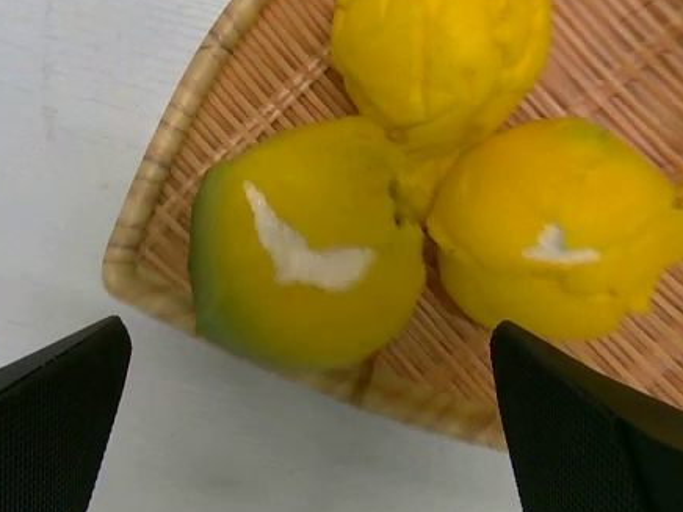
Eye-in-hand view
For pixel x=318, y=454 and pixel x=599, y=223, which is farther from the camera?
Pixel x=318, y=454

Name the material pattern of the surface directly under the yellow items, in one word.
Woven

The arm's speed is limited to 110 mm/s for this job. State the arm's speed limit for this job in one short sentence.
The arm's speed limit is 110 mm/s.

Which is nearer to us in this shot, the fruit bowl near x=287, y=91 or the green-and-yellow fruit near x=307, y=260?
The green-and-yellow fruit

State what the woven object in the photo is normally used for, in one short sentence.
It is normally used for holding or carrying things such as food.

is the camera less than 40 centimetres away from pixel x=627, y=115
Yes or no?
Yes

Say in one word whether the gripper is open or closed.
Open

